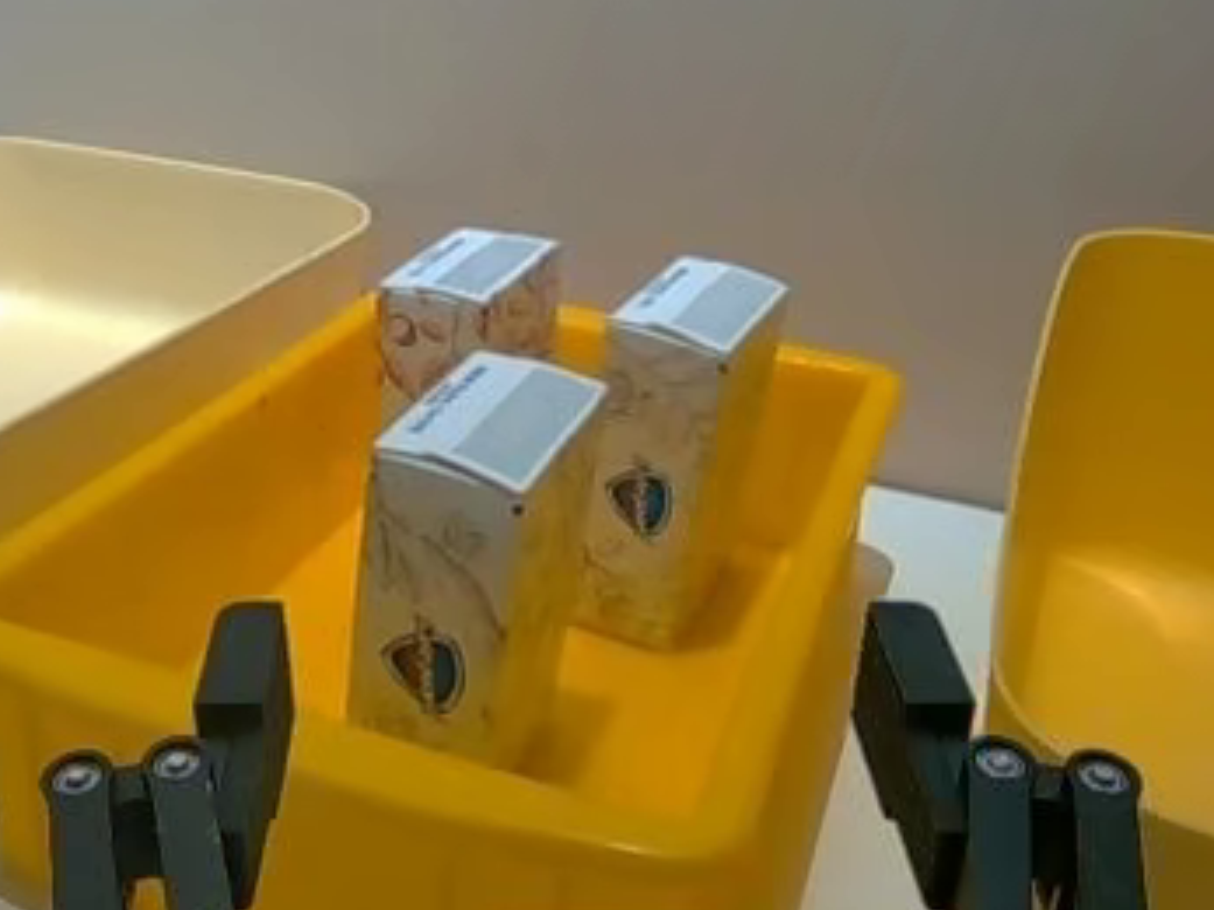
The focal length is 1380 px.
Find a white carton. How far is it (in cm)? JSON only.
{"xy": [701, 327], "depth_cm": 36.4}
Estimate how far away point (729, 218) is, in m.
0.505
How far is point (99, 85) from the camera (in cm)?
60.4
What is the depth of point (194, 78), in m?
0.581
